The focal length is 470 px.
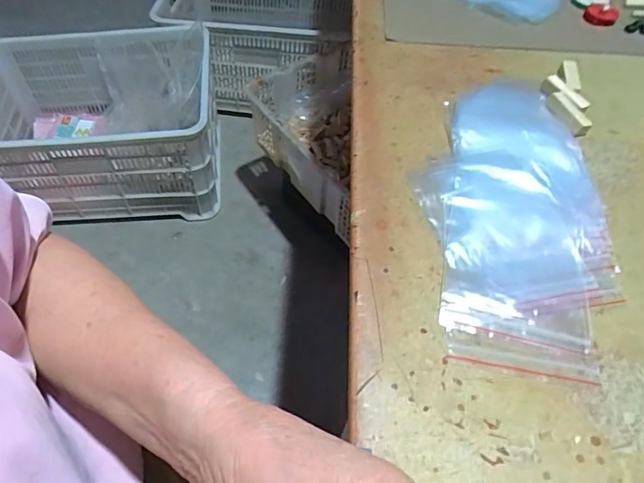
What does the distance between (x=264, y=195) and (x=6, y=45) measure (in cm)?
83.0

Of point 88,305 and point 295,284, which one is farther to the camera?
point 295,284

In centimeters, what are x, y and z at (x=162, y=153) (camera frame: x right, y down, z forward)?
(-38.2, -20.9, 104.6)

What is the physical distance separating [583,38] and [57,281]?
0.524m

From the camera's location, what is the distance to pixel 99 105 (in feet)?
4.183

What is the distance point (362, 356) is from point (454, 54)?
330 mm

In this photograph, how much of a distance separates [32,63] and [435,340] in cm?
137.4

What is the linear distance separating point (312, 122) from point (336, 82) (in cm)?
13.0

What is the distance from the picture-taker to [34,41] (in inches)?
45.51

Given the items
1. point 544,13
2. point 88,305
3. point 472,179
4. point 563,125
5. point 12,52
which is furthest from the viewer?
point 12,52

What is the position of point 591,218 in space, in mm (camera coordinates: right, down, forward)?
(179, -17, 358)

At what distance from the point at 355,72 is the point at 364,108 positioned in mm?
49

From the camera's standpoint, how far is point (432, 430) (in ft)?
0.882

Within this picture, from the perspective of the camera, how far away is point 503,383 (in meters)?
0.290

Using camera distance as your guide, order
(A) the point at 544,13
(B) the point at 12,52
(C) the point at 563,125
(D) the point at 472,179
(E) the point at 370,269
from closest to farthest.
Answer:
1. (E) the point at 370,269
2. (D) the point at 472,179
3. (C) the point at 563,125
4. (A) the point at 544,13
5. (B) the point at 12,52

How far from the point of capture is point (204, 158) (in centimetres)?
107.7

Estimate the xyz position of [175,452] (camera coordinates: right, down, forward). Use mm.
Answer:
(-68, 97, 210)

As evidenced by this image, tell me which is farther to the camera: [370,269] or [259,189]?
[259,189]

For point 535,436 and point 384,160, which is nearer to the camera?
point 535,436

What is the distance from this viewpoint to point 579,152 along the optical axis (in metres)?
0.399

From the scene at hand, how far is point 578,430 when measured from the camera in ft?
0.918

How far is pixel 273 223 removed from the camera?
1.268 m

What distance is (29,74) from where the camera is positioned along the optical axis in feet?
3.895
